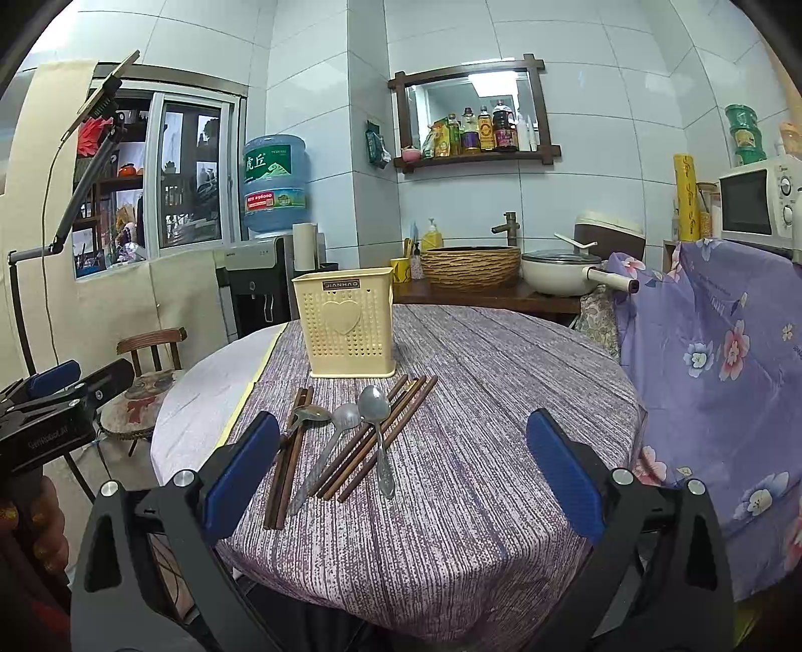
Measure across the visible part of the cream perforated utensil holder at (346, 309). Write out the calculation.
Actual size: about 13.4 cm
Opposite edges: (302, 325), (392, 322)
Size in the image = sqrt((392 - 302)^2 + (325 - 322)^2) = 90 px
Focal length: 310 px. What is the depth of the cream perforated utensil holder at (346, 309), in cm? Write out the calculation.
Distance = focal length * actual size / size in the image = 310 * 13.4 / 90 = 46.2 cm
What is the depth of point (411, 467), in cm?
26.4
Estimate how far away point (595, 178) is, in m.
1.04
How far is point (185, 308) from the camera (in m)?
0.95
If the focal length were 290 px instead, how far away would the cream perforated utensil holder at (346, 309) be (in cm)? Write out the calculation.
Distance = focal length * actual size / size in the image = 290 * 13.4 / 90 = 43.2 cm
